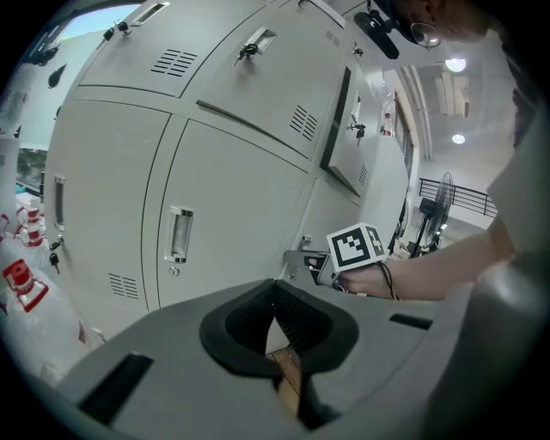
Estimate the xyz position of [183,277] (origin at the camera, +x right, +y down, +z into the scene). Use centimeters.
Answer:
(-18.9, 12.5, 22.6)

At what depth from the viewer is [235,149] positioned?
21.0 cm

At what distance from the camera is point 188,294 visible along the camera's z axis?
0.785 ft

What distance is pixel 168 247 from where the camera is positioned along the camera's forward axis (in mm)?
200

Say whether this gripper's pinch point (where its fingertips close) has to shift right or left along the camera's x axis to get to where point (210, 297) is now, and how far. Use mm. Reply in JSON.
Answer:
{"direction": "left", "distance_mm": 49}

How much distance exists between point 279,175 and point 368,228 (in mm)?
194

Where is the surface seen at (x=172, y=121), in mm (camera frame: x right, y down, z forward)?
(-164, -156, 148)

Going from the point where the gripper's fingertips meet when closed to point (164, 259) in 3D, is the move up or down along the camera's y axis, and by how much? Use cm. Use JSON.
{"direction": "down", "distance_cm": 2.6}

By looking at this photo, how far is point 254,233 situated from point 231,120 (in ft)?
0.73

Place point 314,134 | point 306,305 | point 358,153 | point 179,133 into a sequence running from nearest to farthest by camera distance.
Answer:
point 306,305, point 179,133, point 314,134, point 358,153

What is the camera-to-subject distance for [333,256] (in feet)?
0.64

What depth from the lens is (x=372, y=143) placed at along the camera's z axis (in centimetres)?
38.7

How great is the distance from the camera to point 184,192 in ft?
0.63

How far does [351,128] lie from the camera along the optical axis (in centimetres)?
27.8

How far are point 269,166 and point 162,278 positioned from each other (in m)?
0.32

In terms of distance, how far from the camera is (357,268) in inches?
7.52

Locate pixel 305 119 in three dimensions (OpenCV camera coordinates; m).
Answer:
(0.073, -0.224, 0.250)

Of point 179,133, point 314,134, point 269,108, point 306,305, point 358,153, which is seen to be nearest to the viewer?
point 306,305

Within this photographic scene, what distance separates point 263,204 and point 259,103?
0.20m

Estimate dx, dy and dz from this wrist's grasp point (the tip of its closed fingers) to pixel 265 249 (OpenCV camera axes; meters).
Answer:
(-0.028, 0.022, 0.189)

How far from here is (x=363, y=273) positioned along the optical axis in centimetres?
18.5

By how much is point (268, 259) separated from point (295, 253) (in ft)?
0.25

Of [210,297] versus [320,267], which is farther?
[320,267]

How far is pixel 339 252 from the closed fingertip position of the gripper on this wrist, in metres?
0.13

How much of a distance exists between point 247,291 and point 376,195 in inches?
23.06

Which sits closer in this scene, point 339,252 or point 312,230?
point 339,252

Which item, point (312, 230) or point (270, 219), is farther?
point (312, 230)
